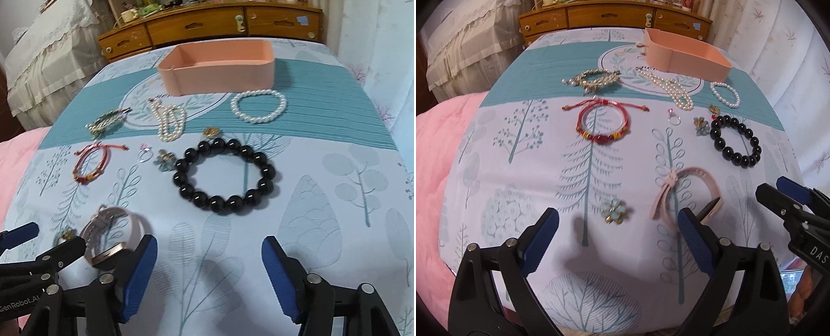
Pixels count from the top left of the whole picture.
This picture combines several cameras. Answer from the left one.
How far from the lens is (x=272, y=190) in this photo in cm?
16.4

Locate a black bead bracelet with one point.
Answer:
[227, 176]

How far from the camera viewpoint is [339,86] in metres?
0.26

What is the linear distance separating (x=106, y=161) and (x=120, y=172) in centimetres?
3.9

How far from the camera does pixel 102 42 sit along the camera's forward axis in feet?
2.92

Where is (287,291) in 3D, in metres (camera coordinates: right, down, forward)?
(0.036, 0.053, 0.069)

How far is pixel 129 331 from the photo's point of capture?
116 millimetres

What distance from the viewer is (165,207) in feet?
0.60

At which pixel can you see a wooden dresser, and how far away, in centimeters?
(210,28), 78.9 centimeters

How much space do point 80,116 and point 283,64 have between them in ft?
1.38

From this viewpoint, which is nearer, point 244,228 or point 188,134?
point 244,228

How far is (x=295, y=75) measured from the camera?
0.29 meters

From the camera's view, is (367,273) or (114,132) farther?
(114,132)

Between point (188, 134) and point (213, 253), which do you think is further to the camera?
point (188, 134)

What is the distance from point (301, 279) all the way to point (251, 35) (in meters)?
1.00

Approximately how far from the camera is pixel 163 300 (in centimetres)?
13.1

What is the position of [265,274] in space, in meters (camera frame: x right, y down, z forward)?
(0.045, 0.081, 0.131)

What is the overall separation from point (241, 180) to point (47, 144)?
0.42 meters

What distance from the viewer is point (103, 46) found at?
2.998ft

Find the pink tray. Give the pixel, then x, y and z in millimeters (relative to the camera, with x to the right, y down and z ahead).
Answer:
(219, 70), at (17, -136, 250)
